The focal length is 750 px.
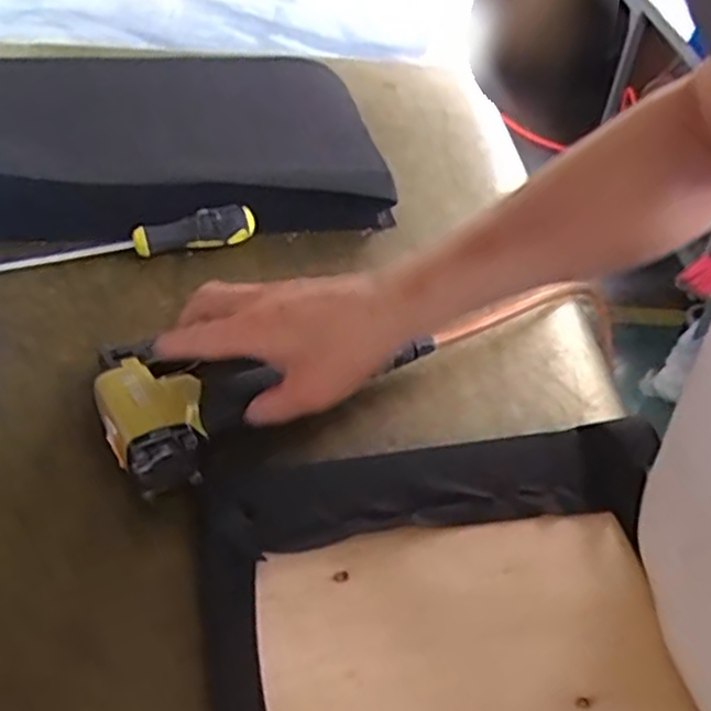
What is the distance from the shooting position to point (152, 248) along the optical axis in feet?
2.23

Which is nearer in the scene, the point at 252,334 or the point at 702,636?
the point at 702,636

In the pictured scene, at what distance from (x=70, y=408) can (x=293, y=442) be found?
0.554 feet

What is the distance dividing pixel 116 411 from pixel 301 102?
495 mm

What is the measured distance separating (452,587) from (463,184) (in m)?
0.52

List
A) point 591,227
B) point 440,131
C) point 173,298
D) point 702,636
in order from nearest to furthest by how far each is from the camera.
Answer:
point 702,636 → point 591,227 → point 173,298 → point 440,131

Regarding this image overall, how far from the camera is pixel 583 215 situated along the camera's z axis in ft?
1.44

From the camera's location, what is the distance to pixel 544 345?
0.65 m

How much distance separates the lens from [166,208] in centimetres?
68.6

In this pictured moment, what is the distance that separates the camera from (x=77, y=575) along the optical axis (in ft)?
1.40

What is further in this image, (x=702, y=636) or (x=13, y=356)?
(x=13, y=356)

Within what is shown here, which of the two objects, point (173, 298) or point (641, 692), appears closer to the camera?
point (641, 692)

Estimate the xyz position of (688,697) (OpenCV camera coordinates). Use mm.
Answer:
(175, 180, 380)

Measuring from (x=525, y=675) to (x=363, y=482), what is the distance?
159 mm

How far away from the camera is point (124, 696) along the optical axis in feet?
1.22

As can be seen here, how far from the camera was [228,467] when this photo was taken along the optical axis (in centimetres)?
48.9

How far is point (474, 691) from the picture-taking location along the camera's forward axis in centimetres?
38.3

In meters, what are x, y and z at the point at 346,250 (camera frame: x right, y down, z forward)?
(-0.009, -0.097, 0.730)

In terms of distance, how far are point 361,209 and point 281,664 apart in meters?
0.47

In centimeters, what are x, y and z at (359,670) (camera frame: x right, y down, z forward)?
(0.2, 16.9, 38.8)

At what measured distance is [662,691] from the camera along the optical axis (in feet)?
1.26

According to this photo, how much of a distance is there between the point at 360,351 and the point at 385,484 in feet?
0.34

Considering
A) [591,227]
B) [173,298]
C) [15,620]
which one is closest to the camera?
[15,620]
